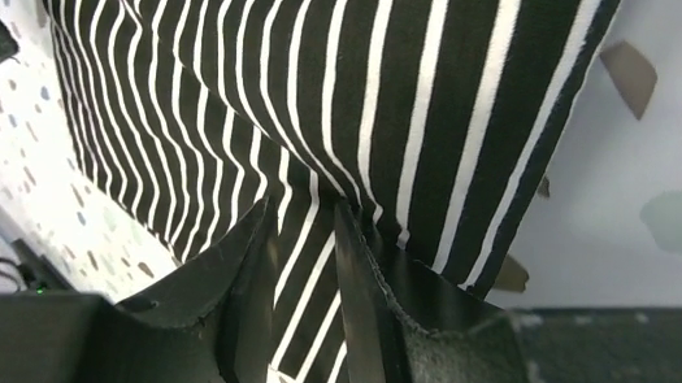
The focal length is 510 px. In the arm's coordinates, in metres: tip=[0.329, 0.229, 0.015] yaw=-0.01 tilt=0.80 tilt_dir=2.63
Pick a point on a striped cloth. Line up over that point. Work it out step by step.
Striped cloth: at (311, 17)
Going straight down, the gripper lands at: (310, 207)
Error right in the picture ≈ 0.004 m
Error up in the picture ≈ 0.058 m
Picture right, in the arm's axes = (cos(yaw), sin(yaw)) = (cos(-0.01), sin(-0.01)) = (1.000, -0.010)
Picture up, in the arm's axes = (-sin(yaw), cos(yaw)) = (0.010, 1.000)
Move = error right · picture right + error up · picture up = 0.004 · (1.000, -0.010) + 0.058 · (0.010, 1.000) = (0.005, 0.058) m
Goal = tip + move = (0.329, 0.229) + (0.005, 0.058) = (0.334, 0.287) m
Distance to move = √(0.005² + 0.058²) = 0.058 m
Lined up already (within 0.02 m)? 0.058 ≥ 0.02, so no
